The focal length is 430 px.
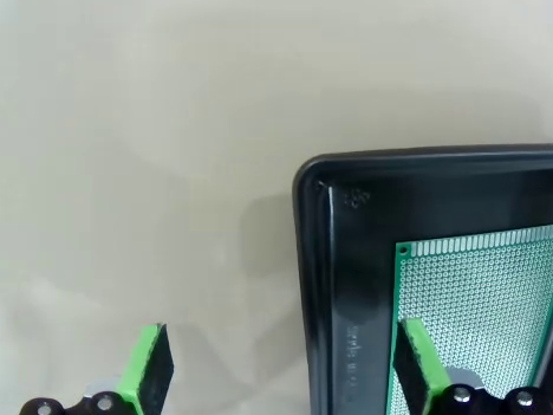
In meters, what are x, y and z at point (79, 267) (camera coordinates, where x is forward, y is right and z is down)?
(0.157, -0.079, 0.024)

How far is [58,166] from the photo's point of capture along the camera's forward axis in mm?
143

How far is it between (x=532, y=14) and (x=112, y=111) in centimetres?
15.4

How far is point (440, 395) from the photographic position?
4.19 inches

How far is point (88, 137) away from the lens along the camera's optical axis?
14.0 centimetres

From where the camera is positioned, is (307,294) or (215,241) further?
(215,241)

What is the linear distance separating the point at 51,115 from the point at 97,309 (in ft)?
0.26

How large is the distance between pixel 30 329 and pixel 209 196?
0.11 meters

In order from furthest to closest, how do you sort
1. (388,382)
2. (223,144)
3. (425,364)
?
(388,382) → (223,144) → (425,364)

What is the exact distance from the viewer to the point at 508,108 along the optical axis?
137mm

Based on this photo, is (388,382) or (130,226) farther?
(388,382)

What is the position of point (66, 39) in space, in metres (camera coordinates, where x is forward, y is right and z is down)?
(0.127, -0.073, -0.058)

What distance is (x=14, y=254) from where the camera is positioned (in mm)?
156

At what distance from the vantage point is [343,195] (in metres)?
0.14

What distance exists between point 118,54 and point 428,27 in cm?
10.4

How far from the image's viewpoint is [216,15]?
127 mm

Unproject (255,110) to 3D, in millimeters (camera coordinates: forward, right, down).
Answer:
(137, -7, -32)

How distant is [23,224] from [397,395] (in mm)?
179

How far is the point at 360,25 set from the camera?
0.419 feet

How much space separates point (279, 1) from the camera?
0.411 ft

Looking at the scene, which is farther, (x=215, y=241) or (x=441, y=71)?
(x=215, y=241)

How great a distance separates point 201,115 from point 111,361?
0.12m

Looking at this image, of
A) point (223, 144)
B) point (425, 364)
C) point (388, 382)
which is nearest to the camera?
point (425, 364)
